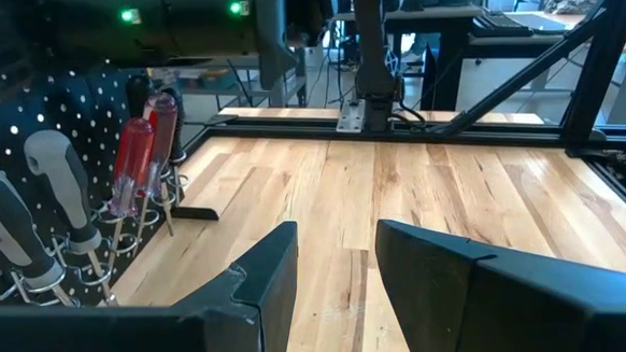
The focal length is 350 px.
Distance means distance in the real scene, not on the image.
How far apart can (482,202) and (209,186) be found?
441mm

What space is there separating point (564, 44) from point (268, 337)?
0.70 metres

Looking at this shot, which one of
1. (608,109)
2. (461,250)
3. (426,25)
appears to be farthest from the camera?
(608,109)

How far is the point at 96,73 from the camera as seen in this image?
1.145 feet

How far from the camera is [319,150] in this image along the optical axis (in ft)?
2.30

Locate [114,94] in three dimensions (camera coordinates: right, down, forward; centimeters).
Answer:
(-21.5, -8.9, 37.5)

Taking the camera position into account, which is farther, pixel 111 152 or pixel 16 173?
pixel 111 152

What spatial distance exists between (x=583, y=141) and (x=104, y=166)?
77.3 centimetres

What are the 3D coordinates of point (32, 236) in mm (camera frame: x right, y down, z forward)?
(-187, 40, 229)

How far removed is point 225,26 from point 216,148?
0.56 m

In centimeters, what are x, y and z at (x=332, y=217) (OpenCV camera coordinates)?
(2.9, 6.1, 50.8)

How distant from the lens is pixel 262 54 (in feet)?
0.67

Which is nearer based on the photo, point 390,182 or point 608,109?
point 390,182

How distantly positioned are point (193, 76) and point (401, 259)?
2753mm

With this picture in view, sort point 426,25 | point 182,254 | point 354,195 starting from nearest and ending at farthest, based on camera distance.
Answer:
point 182,254 < point 354,195 < point 426,25

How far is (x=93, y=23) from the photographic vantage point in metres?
0.19

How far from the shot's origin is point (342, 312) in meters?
0.37

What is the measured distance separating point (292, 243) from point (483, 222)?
46.7 cm

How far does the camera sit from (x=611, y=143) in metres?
0.63

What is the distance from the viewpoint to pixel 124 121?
0.39 m

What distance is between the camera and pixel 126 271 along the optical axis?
16.90 inches

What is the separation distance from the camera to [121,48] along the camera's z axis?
0.20 meters

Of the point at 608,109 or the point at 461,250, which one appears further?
the point at 608,109
